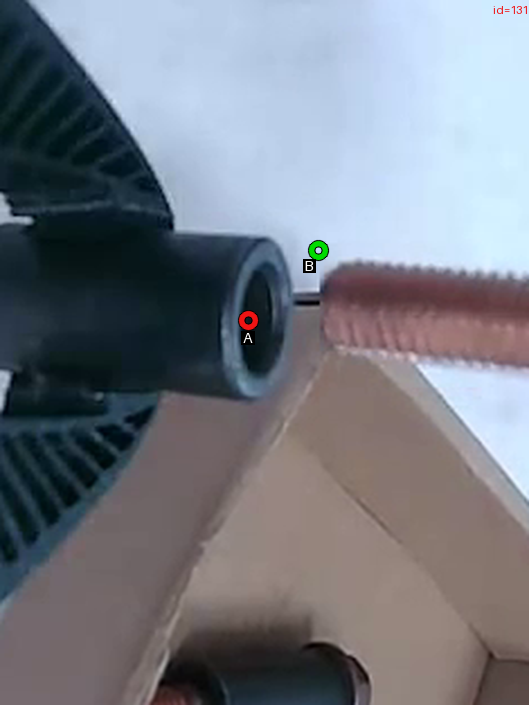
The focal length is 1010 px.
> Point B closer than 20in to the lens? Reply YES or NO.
YES
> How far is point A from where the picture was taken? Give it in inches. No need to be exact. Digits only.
5
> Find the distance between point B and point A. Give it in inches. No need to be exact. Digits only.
5
